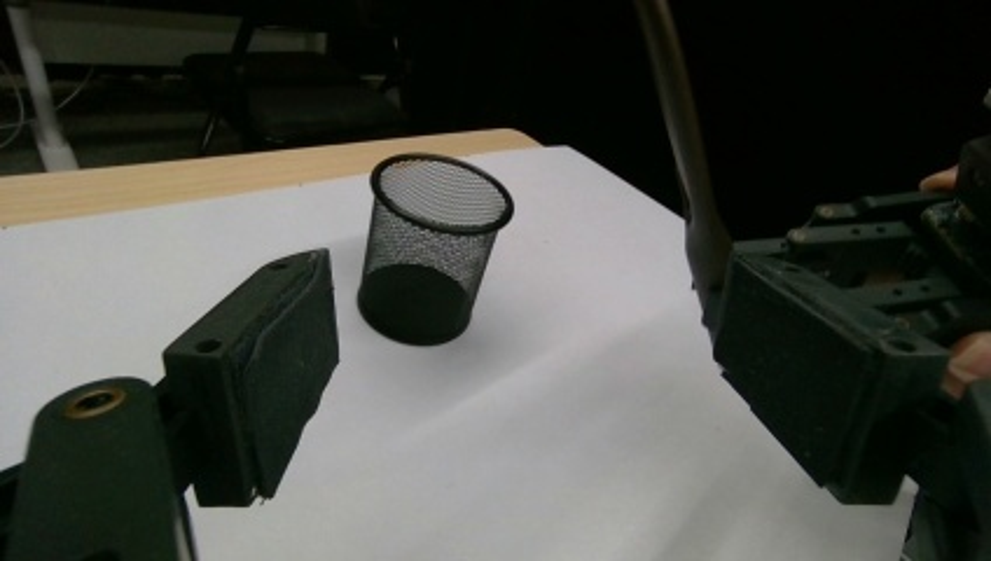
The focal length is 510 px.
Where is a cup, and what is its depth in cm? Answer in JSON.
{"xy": [417, 274], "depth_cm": 31.0}
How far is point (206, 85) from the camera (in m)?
1.073
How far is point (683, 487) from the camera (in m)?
0.314
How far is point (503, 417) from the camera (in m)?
0.319
